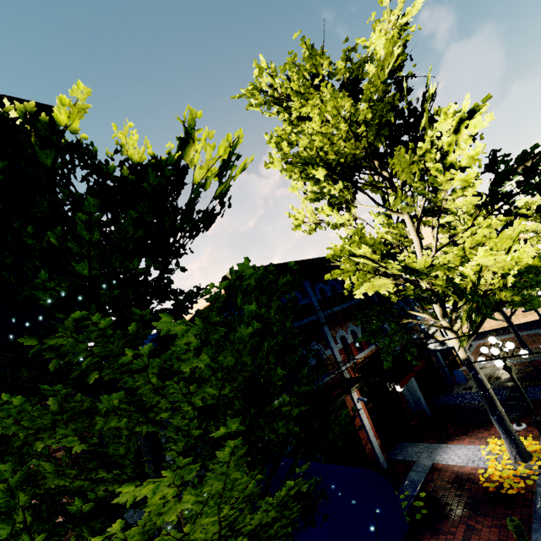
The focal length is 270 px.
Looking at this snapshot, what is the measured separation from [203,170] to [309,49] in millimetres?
9114

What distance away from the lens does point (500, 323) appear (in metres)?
25.6

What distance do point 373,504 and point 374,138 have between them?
991cm

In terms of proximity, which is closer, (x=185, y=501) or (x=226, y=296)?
(x=185, y=501)

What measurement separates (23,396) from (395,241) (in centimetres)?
1169

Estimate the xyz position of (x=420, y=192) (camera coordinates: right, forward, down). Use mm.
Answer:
(4377, 7891, -2281)

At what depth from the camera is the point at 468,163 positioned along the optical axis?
23.3 ft

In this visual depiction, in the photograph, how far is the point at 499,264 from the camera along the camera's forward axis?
7.10 metres

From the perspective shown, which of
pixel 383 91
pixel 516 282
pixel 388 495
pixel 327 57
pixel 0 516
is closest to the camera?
pixel 0 516

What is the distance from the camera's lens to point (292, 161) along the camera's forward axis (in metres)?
10.2

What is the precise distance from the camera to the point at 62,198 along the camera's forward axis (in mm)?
2512

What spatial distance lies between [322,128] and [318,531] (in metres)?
10.5

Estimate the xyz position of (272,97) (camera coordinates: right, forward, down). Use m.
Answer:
(0.08, 10.30, -6.59)

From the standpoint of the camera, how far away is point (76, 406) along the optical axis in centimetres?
209

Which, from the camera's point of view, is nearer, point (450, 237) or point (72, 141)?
point (72, 141)

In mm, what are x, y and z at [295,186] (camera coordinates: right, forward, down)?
(1196, 12977, -4035)

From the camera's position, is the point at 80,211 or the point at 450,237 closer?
the point at 80,211

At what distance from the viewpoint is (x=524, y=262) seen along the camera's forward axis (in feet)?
25.3

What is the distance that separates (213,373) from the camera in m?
2.27

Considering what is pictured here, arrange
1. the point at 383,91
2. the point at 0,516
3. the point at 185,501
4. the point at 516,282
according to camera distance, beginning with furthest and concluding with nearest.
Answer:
the point at 383,91 > the point at 516,282 > the point at 0,516 > the point at 185,501

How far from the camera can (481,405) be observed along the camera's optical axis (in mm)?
12945

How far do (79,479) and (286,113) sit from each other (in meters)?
12.3

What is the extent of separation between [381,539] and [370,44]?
16063mm
